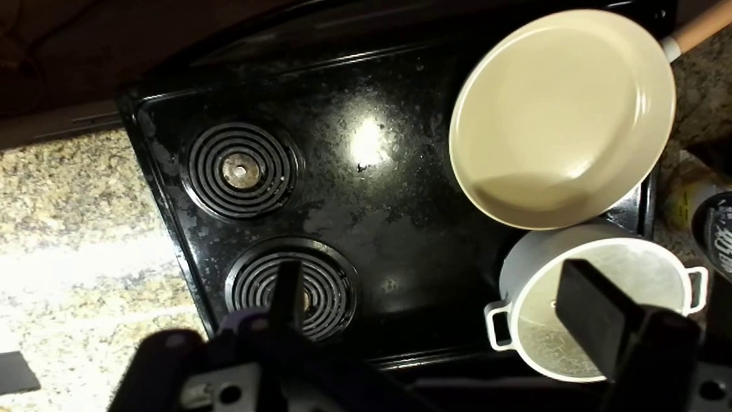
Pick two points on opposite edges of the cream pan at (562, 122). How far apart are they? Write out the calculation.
True size ~ 25.1 cm
Edge pixels: (508, 36), (669, 137)
Apparent size = sqrt((669 - 508)**2 + (137 - 36)**2) = 190 px
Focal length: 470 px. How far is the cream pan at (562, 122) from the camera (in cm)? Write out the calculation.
Depth = focal length * true size / apparent size = 470 * 25.1 / 190 = 62.1 cm
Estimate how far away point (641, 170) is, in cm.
63.8
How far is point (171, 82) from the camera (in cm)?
64.6
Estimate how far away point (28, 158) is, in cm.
74.1
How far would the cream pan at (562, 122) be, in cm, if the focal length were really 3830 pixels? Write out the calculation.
Depth = focal length * true size / apparent size = 3830 * 25.1 / 190 = 506.0 cm
